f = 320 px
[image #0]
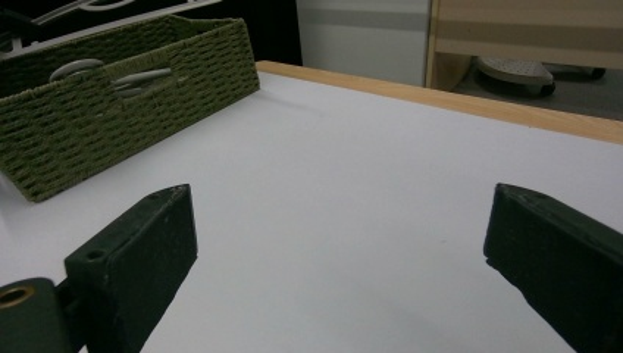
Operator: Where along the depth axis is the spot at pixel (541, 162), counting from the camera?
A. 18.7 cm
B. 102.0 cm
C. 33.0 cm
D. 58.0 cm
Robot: C. 33.0 cm
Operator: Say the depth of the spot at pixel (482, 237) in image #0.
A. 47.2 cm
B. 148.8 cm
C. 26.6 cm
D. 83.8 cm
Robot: C. 26.6 cm
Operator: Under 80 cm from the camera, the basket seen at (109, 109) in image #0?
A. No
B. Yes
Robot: B. Yes
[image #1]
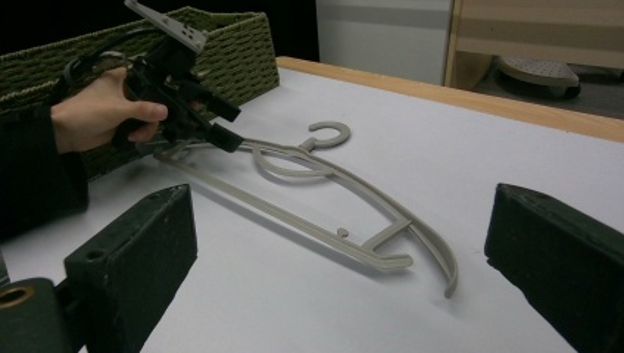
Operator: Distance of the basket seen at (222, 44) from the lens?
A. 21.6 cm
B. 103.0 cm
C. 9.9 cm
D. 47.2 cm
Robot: D. 47.2 cm
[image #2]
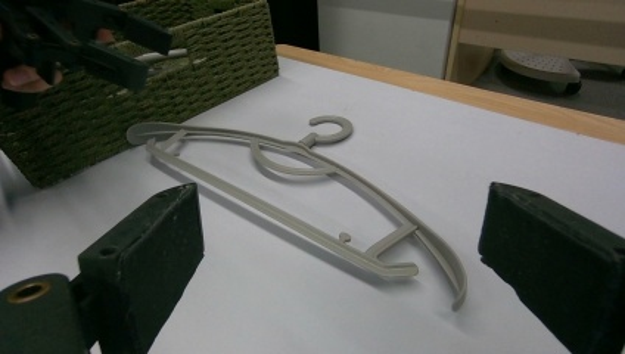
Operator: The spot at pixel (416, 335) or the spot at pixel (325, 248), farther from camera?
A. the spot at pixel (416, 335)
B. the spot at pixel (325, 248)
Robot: B. the spot at pixel (325, 248)
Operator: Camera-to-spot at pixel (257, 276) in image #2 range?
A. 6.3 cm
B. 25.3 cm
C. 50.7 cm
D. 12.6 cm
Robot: B. 25.3 cm
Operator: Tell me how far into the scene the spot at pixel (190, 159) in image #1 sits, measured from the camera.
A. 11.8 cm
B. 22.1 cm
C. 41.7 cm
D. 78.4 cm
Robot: C. 41.7 cm
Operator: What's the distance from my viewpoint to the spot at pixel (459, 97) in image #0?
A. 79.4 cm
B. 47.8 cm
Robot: B. 47.8 cm
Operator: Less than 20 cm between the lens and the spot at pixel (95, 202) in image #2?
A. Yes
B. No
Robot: B. No
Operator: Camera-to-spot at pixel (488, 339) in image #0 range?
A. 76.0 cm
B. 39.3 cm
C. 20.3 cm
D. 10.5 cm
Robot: C. 20.3 cm
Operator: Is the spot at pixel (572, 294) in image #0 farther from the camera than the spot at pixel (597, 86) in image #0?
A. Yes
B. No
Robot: B. No
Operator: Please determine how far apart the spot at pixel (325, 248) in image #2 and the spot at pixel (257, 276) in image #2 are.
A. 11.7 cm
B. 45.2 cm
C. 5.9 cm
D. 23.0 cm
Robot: C. 5.9 cm
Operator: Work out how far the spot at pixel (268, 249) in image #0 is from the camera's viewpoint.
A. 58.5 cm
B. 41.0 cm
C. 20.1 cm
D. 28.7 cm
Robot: D. 28.7 cm
